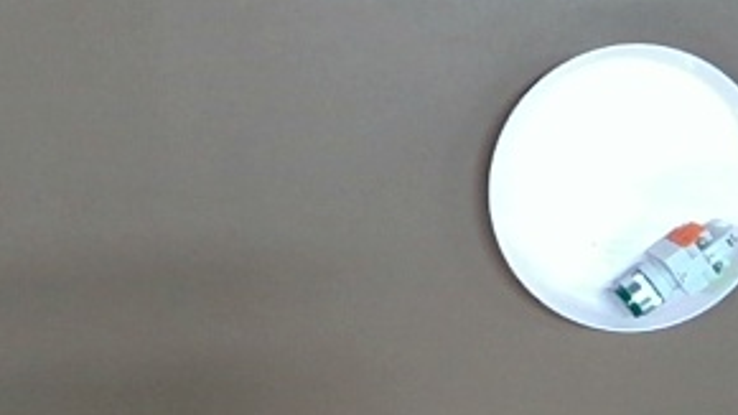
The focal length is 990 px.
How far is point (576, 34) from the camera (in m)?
0.636
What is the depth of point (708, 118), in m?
0.633
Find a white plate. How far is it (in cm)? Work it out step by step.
Position in the image: (634, 143)
Opposite edges: (529, 290), (735, 85)
Span in the image = √((735 - 529)² + (290 - 85)²) = 291 px
Physical span ≈ 18.5 cm
Distance from the camera = focal length × physical span / span in the image = 990 × 18.5 / 291 = 62.9 cm
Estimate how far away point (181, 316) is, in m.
0.654
